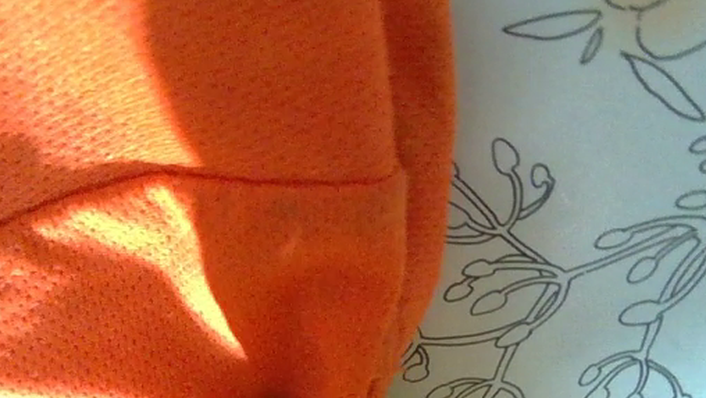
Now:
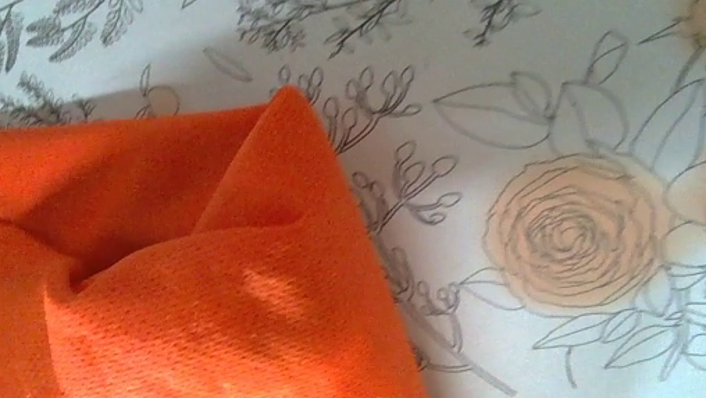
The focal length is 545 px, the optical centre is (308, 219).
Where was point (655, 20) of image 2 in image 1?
out of view
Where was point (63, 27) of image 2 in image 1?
out of view
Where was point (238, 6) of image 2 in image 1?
out of view
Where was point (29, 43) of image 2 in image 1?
out of view
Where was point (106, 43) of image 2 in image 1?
out of view
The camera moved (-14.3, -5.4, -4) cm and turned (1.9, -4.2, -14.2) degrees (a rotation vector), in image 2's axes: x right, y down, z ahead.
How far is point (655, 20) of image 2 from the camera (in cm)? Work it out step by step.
Same point in image 1: out of view, so can't triangulate
Estimated depth ≈ 10.8 cm
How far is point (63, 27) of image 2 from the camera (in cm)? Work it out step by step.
Same point in image 1: out of view, so can't triangulate
Estimated depth ≈ 14.5 cm
